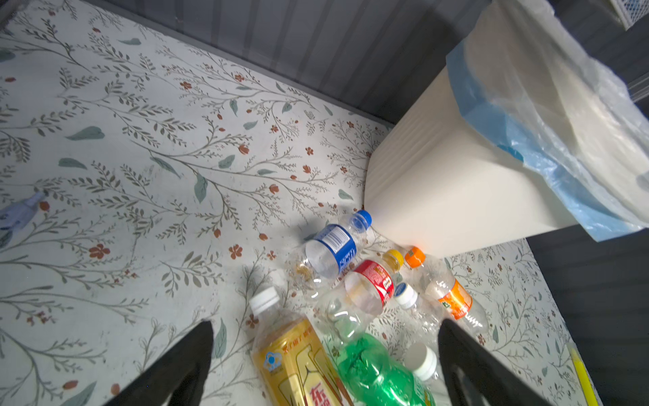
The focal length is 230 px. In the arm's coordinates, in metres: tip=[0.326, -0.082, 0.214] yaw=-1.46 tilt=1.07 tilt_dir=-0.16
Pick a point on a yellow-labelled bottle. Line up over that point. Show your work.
Yellow-labelled bottle: pixel (291, 361)
Where the gripper would land: (241, 346)
Offset right in the image ≈ 0.038 m
Offset up in the image ≈ -0.013 m
Image right, in the arm's axes = (cos(yaw), sin(yaw)) = (cos(-1.46), sin(-1.46)) = (0.111, -0.994)
Image up, in the arm's axes = (-sin(yaw), cos(yaw)) = (0.994, 0.111)
Move = offset right * image right + offset up * image up = 0.038 * (0.111, -0.994) + (-0.013) * (0.994, 0.111) = (-0.009, -0.039) m
Target = tip + move = (0.326, -0.082) + (-0.009, -0.039) = (0.317, -0.121) m
Distance to move = sqrt((-0.009)^2 + (-0.039)^2) = 0.040 m
Lined up already (within 0.02 m)? 0.040 >= 0.02, so no
